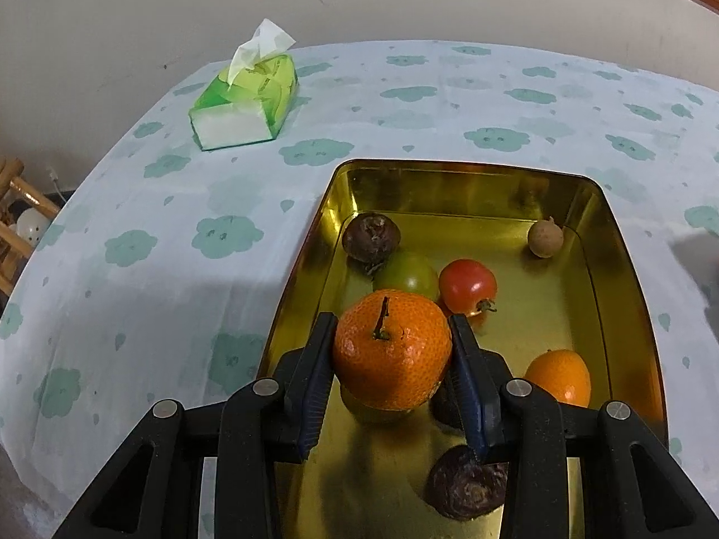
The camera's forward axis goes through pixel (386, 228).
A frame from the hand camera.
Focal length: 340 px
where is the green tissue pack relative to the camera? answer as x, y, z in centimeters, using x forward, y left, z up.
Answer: (30.9, 14.5, 12.4)
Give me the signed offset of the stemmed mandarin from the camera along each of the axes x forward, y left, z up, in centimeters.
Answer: (8.9, 0.0, -3.2)
